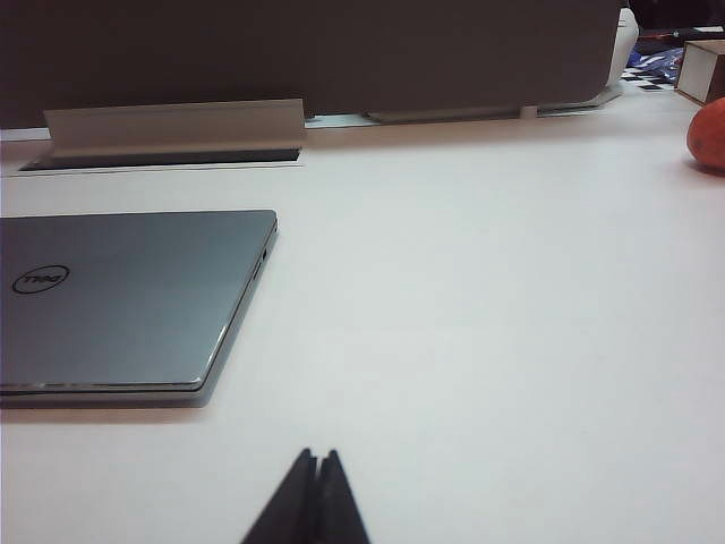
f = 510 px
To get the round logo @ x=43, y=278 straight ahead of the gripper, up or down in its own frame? down
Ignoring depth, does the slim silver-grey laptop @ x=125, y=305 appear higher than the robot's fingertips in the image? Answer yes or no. yes
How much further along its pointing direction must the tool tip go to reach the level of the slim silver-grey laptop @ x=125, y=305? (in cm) roughly 23cm
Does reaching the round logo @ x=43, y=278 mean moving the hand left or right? left
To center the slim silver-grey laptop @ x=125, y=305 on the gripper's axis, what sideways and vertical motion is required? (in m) left: 0.17m; down: 0.13m
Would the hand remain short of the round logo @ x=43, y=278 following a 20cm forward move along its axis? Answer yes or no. yes
